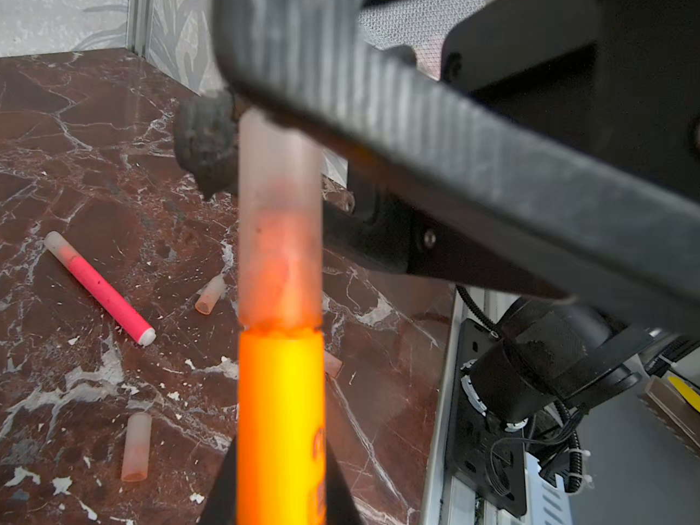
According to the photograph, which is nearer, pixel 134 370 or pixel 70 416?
pixel 70 416

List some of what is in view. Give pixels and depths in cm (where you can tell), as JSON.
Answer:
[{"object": "capped pink pen", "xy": [100, 287], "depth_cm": 27.4}, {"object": "held orange pen", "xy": [281, 419]}, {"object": "pen cap", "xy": [280, 239]}]

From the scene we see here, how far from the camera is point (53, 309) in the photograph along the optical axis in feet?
0.837

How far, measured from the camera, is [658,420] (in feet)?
1.741

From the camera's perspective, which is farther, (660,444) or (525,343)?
(660,444)

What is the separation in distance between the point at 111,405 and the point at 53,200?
0.715ft

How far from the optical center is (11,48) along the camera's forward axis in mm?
463

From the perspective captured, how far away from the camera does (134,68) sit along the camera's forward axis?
576mm

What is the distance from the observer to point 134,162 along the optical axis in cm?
41.6

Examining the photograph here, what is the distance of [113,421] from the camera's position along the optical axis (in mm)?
231

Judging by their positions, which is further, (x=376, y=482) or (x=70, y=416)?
(x=376, y=482)

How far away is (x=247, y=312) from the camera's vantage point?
0.058 m

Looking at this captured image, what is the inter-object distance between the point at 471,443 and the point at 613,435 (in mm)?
216

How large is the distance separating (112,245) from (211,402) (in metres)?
0.176

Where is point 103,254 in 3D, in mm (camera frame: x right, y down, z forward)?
(-233, -7, 309)

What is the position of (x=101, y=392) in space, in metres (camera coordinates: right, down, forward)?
(-0.178, 0.088, 0.238)

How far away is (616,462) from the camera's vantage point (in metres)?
0.448

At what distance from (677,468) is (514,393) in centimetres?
25.5
